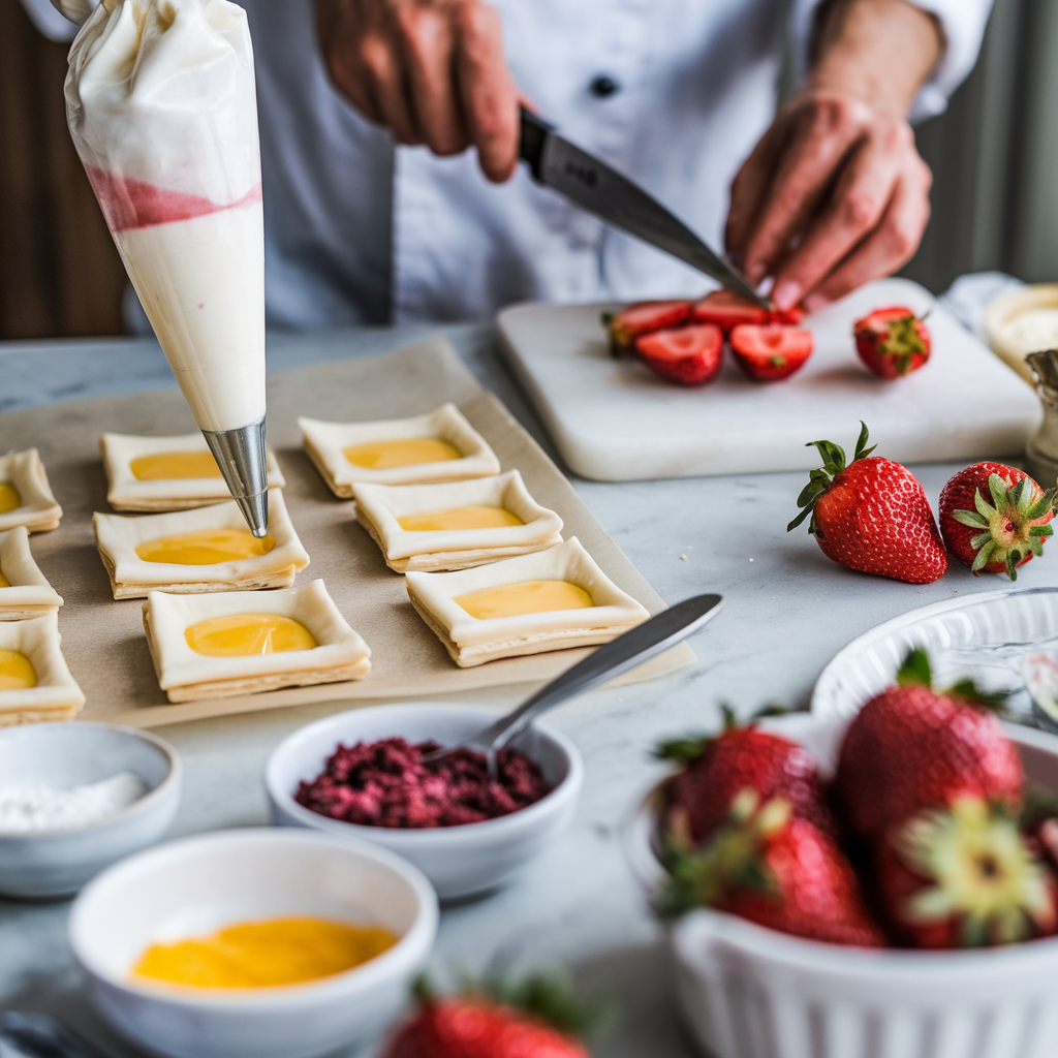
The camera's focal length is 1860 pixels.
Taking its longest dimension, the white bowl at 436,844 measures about 93 millimeters.
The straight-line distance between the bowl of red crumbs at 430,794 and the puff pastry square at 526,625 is 152 millimeters.
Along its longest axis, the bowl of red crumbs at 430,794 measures 95 millimeters.
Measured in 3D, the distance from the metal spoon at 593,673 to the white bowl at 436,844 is 113 millimeters.
